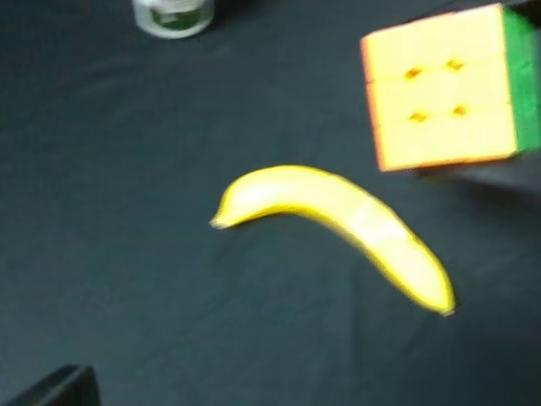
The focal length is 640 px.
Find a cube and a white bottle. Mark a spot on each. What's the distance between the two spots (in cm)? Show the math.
Cube: at (451, 86), depth: about 25.9 cm
White bottle: at (173, 11), depth: about 48.9 cm
Difference in the image plane: about 20.3 cm
Depth difference = 48.9 - 25.9 = 23.0 cm
Total distance = sqrt(difference in the image plane^2 + depth difference^2) = sqrt(20.3^2 + 23.0^2) = 30.7 cm
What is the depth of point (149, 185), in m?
0.48
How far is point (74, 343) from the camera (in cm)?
44.0
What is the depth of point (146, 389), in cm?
44.4
